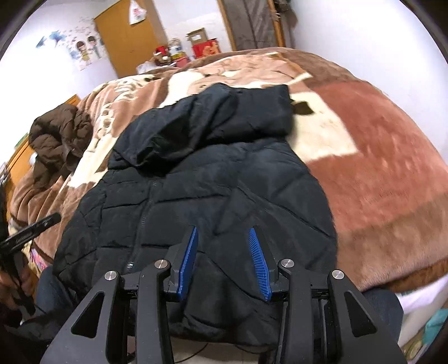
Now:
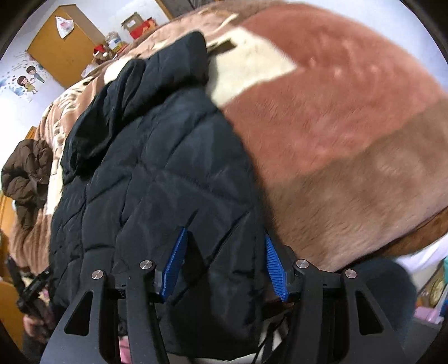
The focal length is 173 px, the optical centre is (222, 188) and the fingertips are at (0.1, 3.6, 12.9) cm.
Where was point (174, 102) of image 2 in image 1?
[267, 147]
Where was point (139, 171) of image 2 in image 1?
[239, 196]
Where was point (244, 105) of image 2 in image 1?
[320, 170]
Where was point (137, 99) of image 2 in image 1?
[229, 128]
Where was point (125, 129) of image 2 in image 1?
[208, 149]
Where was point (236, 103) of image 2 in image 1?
[314, 166]
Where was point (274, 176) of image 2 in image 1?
[338, 228]
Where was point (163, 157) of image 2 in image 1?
[265, 192]
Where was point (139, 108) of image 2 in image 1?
[228, 136]
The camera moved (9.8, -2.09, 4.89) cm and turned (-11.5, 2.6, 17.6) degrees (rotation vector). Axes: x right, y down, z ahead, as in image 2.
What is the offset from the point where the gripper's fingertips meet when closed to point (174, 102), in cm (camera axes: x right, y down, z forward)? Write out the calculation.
In image 1: (267, 147)
Lens distortion: too large to triangulate
Estimated depth ≈ 21.5 cm
Right of the camera ≈ -6.8 cm
Down from the camera ≈ -12.1 cm
Offset = (right, down, depth) − fingertips = (-6.8, -12.1, 21.5) − (0.1, 3.6, 12.9) = (-6.9, -15.7, 8.6) cm
Between the fingers? no
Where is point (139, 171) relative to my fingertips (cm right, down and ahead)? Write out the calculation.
In image 1: (239, 196)
Lens distortion: too large to triangulate
Estimated depth ≈ 17.0 cm
Right of the camera ≈ -8.9 cm
Down from the camera ≈ -1.8 cm
Offset = (right, down, depth) − fingertips = (-8.9, -1.8, 17.0) − (0.1, 3.6, 12.9) = (-9.0, -5.4, 4.1) cm
Between the fingers? no
